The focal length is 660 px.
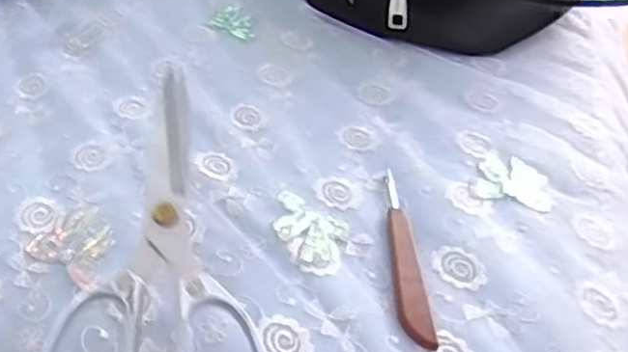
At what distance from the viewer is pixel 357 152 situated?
15.69 inches

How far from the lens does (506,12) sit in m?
0.53

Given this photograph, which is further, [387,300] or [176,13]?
[176,13]

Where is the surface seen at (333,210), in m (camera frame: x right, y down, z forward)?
(0.008, 0.018, 0.358)

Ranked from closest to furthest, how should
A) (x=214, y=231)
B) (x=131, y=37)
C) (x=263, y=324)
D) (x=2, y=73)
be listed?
(x=263, y=324)
(x=214, y=231)
(x=2, y=73)
(x=131, y=37)

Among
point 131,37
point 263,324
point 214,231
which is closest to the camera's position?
point 263,324

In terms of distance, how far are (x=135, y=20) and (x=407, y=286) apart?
0.899 ft

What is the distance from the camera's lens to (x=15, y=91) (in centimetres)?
37.6

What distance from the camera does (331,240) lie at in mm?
337

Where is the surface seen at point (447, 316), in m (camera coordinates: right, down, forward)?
(0.057, 0.063, 0.322)

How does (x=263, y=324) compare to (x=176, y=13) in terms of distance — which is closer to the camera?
(x=263, y=324)

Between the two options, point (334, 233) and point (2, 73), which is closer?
point (334, 233)

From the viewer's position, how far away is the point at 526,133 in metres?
0.45

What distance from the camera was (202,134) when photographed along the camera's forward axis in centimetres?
38.0

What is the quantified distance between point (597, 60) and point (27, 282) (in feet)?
1.48

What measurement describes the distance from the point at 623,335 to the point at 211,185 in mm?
202

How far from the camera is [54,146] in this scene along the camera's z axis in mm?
347

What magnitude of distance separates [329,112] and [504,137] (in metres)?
0.10

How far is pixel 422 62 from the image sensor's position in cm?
49.1

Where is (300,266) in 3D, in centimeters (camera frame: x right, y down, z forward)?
(-0.8, 4.3, 32.1)

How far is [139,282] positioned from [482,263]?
0.17 meters

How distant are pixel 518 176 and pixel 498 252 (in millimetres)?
67

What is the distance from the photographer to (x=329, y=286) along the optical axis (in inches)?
12.43
